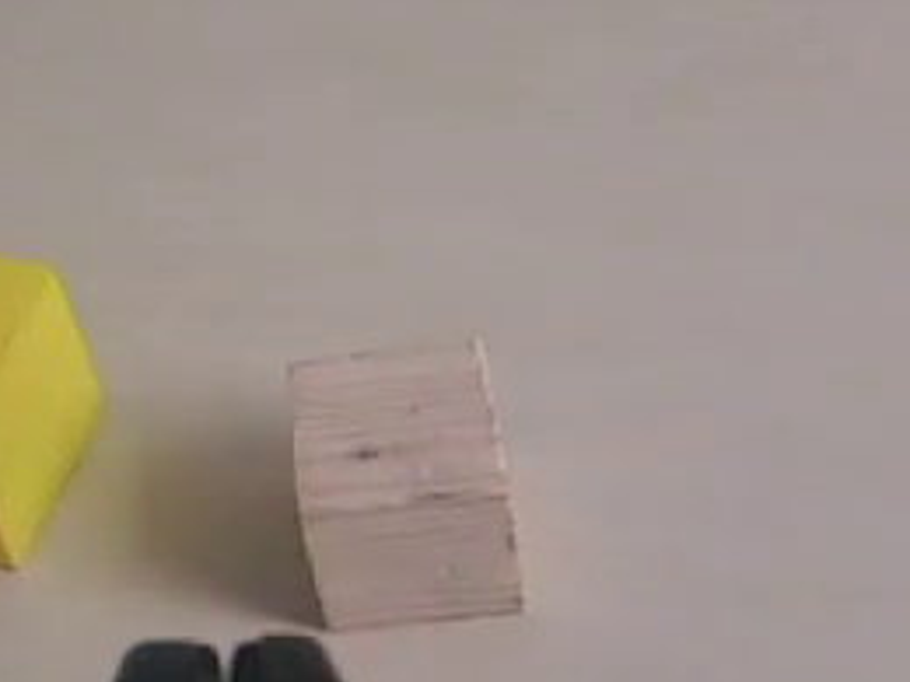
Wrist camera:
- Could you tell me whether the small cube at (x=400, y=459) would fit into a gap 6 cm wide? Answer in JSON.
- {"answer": true}
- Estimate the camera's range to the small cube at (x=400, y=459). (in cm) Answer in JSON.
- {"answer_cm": 41.1}
